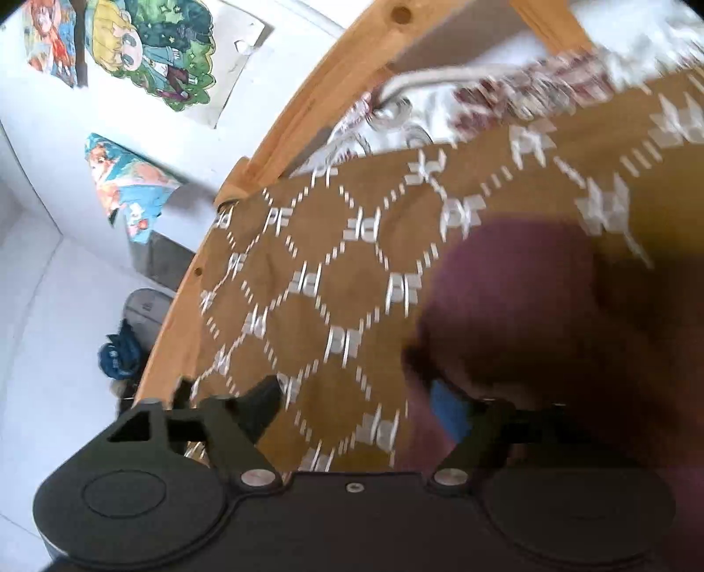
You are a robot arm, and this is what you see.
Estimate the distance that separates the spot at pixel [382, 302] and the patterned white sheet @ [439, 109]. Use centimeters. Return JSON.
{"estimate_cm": 18.2}

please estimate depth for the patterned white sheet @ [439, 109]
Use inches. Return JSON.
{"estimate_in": 10.0}

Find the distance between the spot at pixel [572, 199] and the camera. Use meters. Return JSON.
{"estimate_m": 0.140}

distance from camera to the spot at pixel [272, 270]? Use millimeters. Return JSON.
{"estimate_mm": 322}

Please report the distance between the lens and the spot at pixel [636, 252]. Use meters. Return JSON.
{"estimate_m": 0.104}

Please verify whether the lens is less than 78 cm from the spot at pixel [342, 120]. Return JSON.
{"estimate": true}

